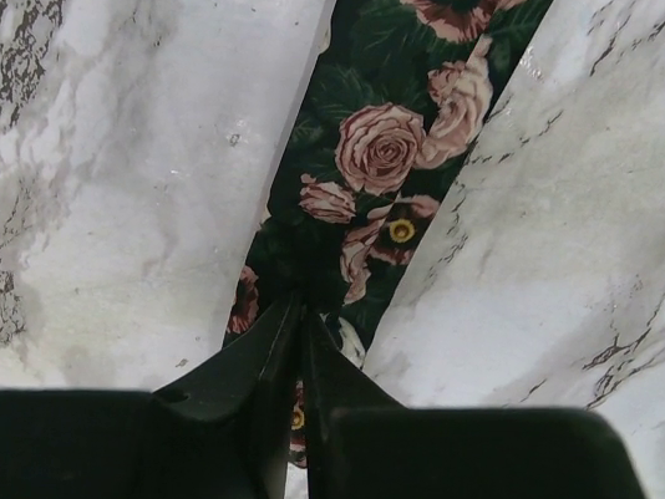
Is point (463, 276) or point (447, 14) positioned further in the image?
point (463, 276)

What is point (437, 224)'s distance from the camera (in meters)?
0.14

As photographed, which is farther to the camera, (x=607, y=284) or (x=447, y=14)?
(x=607, y=284)

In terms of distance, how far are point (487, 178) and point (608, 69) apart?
0.04 meters

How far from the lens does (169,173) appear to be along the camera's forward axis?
0.449ft

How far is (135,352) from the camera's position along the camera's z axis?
175mm

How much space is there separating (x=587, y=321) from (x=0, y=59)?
0.615 feet

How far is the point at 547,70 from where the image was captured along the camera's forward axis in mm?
120

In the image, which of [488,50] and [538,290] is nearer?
[488,50]

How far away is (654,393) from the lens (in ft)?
0.59

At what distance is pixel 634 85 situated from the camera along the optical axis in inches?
4.79

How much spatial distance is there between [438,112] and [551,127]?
3.0 cm

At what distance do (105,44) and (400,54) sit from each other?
7.2cm

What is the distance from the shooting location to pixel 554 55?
0.12 metres

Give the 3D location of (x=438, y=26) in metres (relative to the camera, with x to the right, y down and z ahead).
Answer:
(0.024, -0.051, 0.114)

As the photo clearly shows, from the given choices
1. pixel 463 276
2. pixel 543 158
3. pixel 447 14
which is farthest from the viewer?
pixel 463 276

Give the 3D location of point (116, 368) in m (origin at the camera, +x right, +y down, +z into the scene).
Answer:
(-0.082, 0.046, 0.181)

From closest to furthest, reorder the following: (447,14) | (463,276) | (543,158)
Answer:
(447,14)
(543,158)
(463,276)

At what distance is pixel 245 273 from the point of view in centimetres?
14.9

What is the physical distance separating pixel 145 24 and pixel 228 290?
81 mm

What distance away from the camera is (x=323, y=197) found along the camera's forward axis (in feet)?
0.44

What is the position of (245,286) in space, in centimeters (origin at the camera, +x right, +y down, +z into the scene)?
(-2.7, 1.2, 15.1)

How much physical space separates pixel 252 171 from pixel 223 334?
63mm
